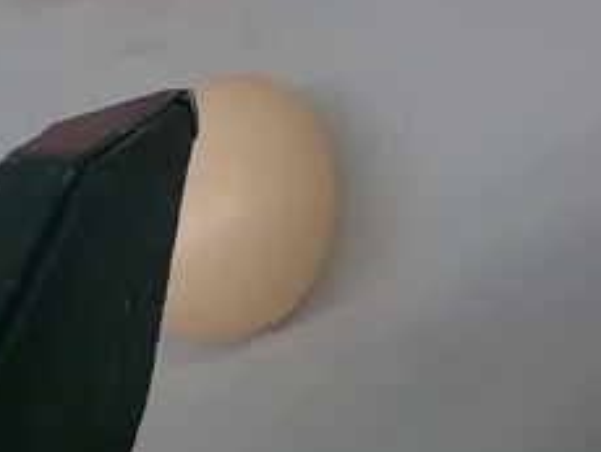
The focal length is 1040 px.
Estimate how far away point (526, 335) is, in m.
0.191
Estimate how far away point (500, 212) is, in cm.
20.2
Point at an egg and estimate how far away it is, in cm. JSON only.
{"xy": [262, 189], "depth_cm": 17.5}
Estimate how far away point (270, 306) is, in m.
0.177
